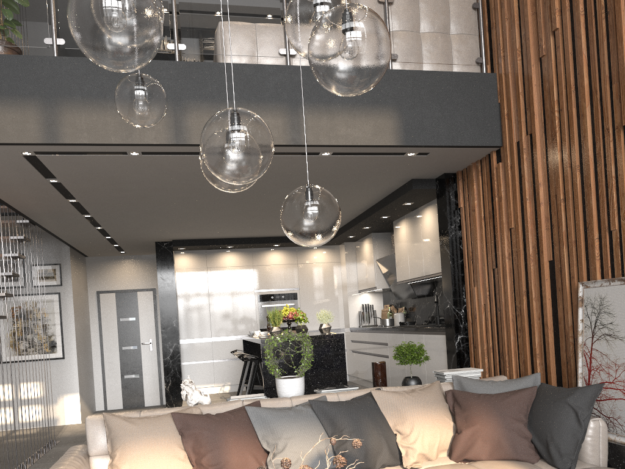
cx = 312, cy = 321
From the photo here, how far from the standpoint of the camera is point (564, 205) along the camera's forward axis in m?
3.74

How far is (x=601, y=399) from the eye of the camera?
338cm

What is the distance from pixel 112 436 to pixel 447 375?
7.94 feet

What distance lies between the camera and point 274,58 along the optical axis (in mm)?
4109

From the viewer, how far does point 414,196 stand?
5656mm

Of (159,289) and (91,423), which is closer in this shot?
(91,423)

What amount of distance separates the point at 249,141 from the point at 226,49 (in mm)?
2842

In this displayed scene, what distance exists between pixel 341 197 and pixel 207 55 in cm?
394

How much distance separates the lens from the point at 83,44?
1.35m

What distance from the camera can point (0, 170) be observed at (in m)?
4.17

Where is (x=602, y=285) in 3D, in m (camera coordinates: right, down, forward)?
(1.84, -0.23, 3.39)

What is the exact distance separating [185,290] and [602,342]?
21.0ft

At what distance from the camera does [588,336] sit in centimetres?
350

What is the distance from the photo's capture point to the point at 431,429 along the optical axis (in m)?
3.37

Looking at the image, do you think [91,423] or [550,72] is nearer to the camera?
[91,423]

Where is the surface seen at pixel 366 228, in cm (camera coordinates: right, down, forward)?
(75, -130, 742)

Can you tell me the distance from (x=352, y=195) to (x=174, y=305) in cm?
358

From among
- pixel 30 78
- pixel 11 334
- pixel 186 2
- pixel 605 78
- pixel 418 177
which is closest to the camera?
pixel 605 78

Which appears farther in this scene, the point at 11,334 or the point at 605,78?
the point at 11,334

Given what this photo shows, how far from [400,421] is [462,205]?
2.58 m

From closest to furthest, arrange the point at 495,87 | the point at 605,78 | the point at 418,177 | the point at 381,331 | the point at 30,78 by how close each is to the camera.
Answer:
1. the point at 605,78
2. the point at 30,78
3. the point at 495,87
4. the point at 418,177
5. the point at 381,331

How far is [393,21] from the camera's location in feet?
14.1

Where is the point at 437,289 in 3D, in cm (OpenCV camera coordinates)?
(161, -41, 684)
